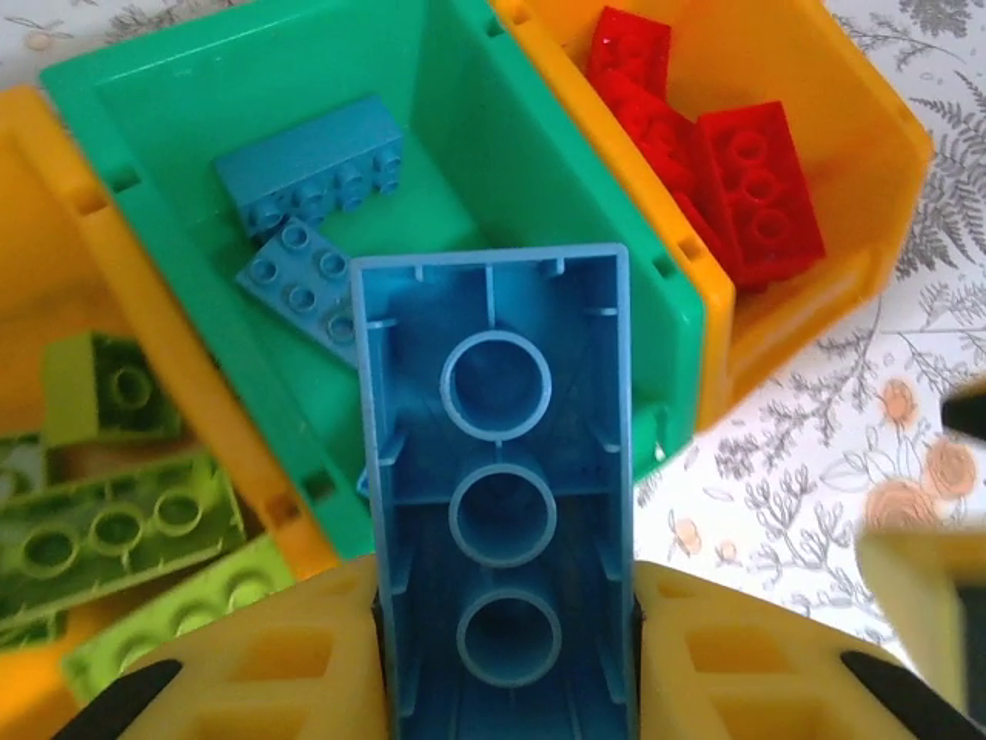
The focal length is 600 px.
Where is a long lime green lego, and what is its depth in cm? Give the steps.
Location: (83, 540)
Edges: (90, 479), (125, 586)
Size in the image = √((125 - 90)² + (586 - 479)²) = 113 px
True size ≈ 3.2 cm
Distance = focal length · true size / size in the image = 600 · 3.2 / 113 = 17.0 cm
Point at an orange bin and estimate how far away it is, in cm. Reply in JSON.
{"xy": [741, 53], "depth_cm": 24.2}
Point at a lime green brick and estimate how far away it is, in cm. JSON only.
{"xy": [254, 571], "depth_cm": 17.8}
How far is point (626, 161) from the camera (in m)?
0.177
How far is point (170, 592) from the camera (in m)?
0.170
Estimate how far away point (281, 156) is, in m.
0.200
